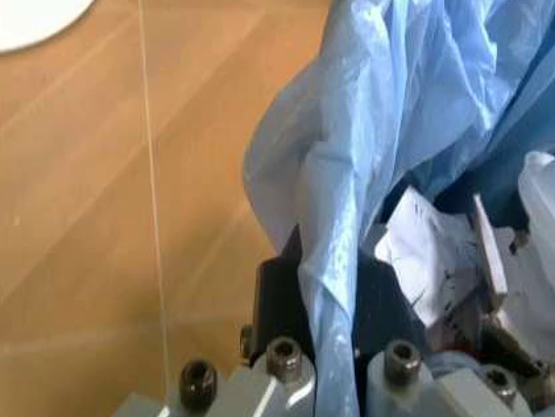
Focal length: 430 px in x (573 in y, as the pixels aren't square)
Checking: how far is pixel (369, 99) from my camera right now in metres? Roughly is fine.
0.13
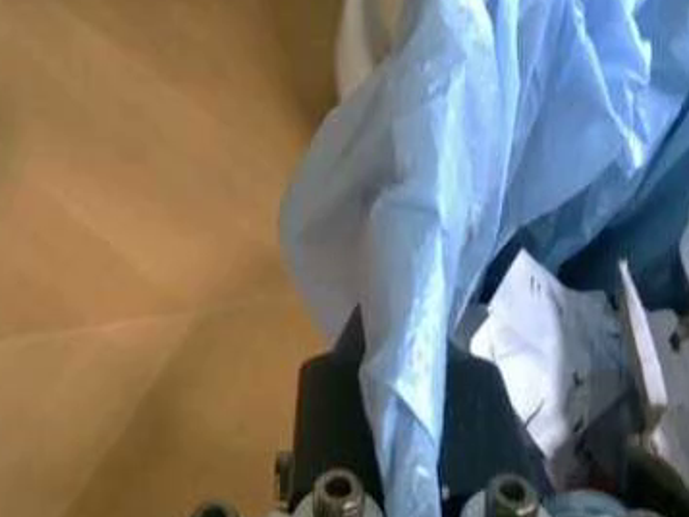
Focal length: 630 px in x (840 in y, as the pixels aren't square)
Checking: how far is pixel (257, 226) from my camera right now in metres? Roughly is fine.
0.55
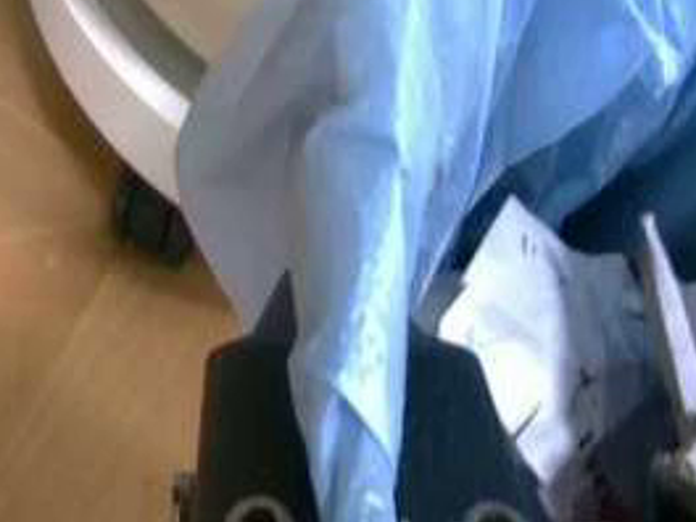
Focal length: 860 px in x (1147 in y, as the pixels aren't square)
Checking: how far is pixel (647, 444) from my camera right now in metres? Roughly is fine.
0.18
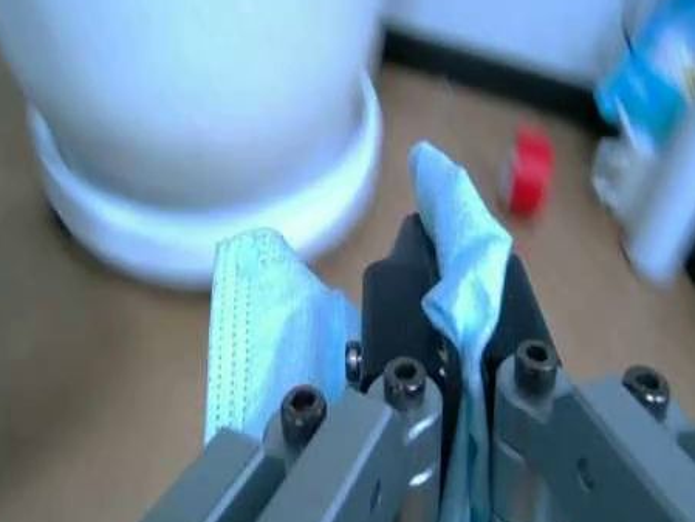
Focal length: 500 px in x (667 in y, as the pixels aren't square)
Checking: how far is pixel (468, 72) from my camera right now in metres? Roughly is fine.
0.86
